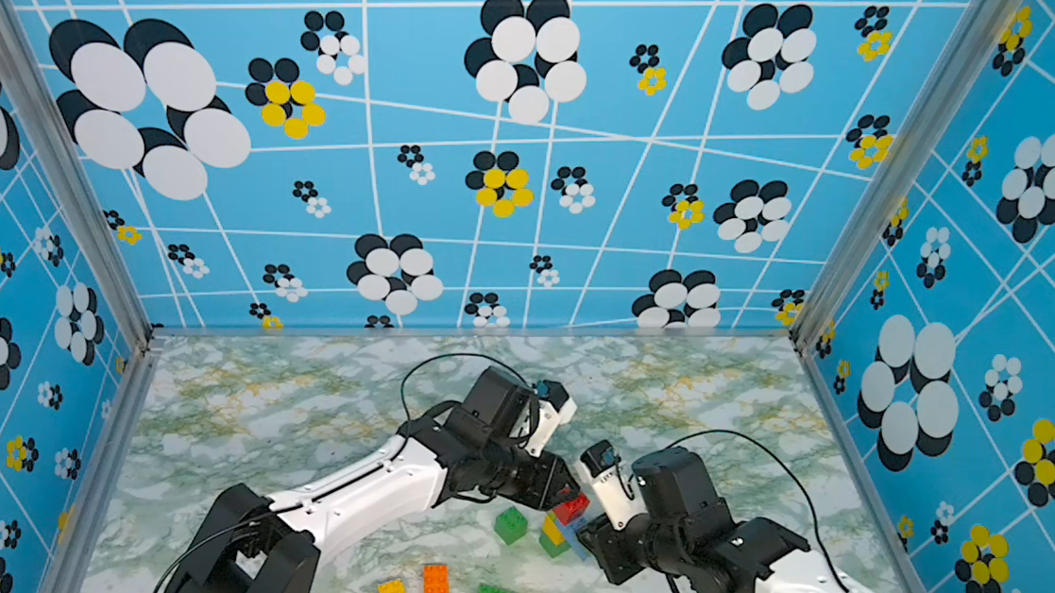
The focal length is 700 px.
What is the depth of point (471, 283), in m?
1.200
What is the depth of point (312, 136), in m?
0.982
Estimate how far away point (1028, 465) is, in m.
0.809
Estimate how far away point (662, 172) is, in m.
1.031
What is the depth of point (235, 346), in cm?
121.6
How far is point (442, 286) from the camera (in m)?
1.214
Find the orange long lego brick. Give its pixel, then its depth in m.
(436, 581), 0.923 m
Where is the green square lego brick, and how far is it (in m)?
(511, 525), 0.954 m
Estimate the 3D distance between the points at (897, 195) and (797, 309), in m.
0.260
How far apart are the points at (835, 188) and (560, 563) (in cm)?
69.2
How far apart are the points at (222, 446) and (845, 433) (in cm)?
100.9
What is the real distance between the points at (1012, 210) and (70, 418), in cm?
133.2
